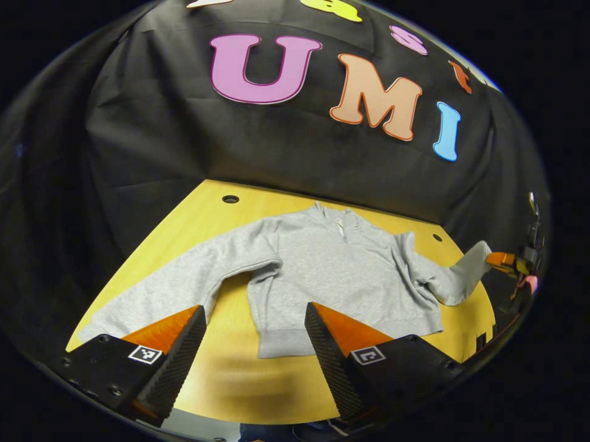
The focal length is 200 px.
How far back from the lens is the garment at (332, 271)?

I'd estimate 41.1 cm.

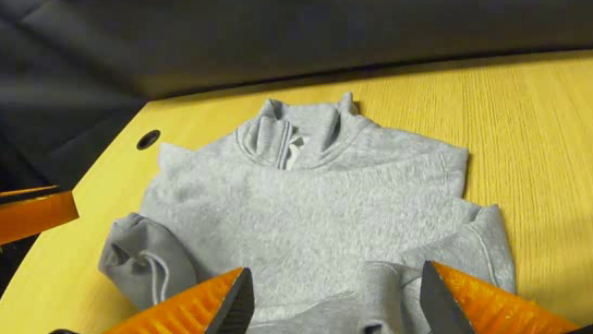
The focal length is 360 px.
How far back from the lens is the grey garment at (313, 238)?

I'd estimate 30.0 cm.

